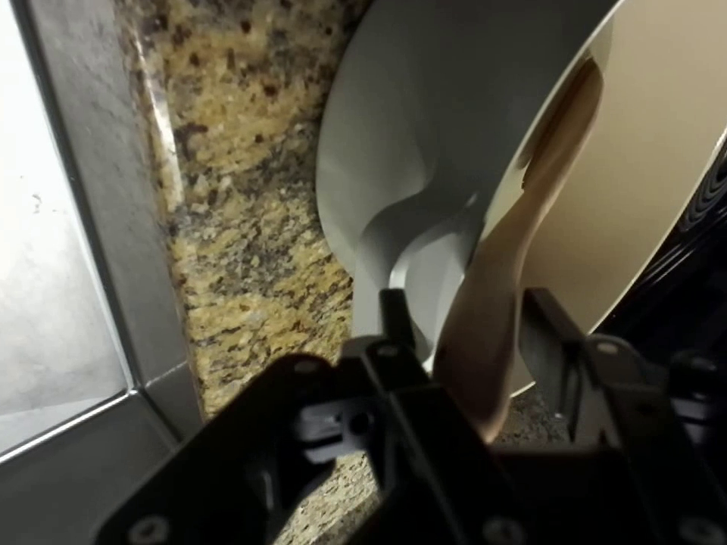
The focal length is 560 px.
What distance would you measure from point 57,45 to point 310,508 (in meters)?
0.39

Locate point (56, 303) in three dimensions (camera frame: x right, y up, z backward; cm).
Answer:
(-21.3, -2.2, -38.8)

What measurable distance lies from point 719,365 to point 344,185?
0.16m

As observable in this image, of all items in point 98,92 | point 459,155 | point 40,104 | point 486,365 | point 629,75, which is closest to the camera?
point 486,365

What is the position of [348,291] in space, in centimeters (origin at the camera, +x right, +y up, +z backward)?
(-0.9, -1.1, -34.3)

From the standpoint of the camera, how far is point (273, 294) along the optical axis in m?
0.30

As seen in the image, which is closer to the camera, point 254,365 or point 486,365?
point 486,365

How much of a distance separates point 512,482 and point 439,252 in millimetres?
114

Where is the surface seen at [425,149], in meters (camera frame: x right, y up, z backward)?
(0.022, 0.043, -0.196)

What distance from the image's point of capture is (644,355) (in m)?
0.58

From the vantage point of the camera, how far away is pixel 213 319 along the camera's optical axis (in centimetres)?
27.6

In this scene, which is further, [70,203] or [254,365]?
[70,203]

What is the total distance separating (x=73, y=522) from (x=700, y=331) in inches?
24.85

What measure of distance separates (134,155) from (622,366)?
0.676 feet

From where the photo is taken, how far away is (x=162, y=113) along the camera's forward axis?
0.20 m

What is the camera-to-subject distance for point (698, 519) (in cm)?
7.0

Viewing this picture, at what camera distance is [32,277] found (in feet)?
1.20

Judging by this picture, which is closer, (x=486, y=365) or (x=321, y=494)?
(x=486, y=365)

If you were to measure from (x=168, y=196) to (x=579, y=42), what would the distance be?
16.1 cm

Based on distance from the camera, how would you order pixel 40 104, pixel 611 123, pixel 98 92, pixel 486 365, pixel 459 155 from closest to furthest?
1. pixel 486 365
2. pixel 459 155
3. pixel 98 92
4. pixel 40 104
5. pixel 611 123

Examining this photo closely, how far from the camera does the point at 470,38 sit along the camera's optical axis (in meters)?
0.19

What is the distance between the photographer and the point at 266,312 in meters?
0.30

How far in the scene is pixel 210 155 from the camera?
0.23 meters
